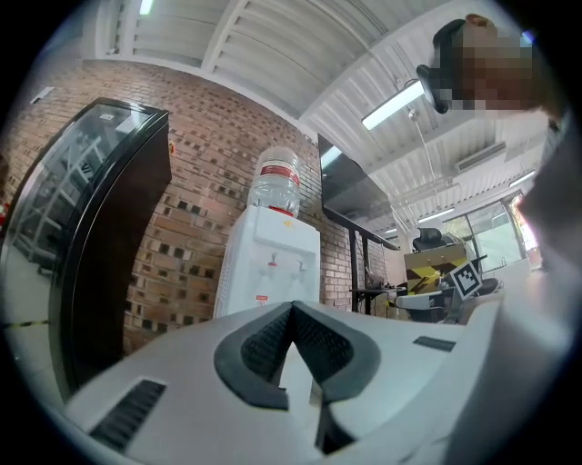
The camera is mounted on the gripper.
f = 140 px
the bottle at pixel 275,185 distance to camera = 57.9cm
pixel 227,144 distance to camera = 88.9cm
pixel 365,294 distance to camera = 86.0cm
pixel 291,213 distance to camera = 58.1cm
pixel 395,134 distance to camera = 196.2cm
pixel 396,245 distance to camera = 133.5cm
